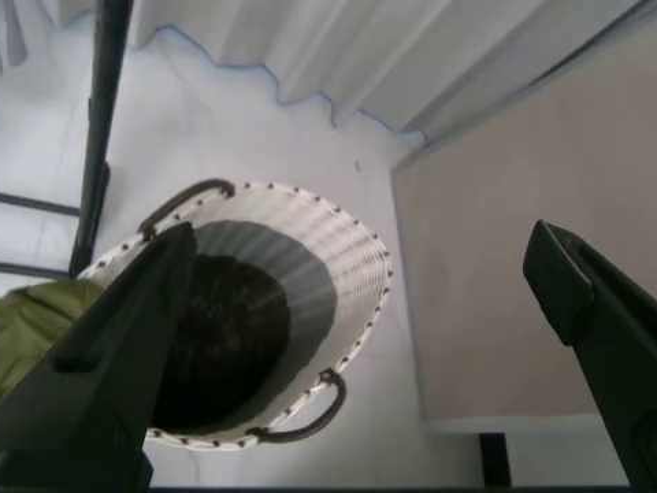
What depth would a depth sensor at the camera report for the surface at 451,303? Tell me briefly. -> The distance from the camera to the surface at 451,303 is 1.181 metres.
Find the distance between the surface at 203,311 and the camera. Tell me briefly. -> The range from the camera to the surface at 203,311 is 0.988 metres.
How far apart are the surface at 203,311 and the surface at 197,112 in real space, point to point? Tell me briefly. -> The distance separating the surface at 203,311 and the surface at 197,112 is roughly 0.523 metres.
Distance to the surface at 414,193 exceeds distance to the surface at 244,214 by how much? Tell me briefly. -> With the surface at 244,214 set to zero depth, the surface at 414,193 sits at 0.612 metres.
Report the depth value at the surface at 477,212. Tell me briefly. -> The distance from the camera to the surface at 477,212 is 1.141 metres.
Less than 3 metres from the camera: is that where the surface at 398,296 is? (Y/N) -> Y
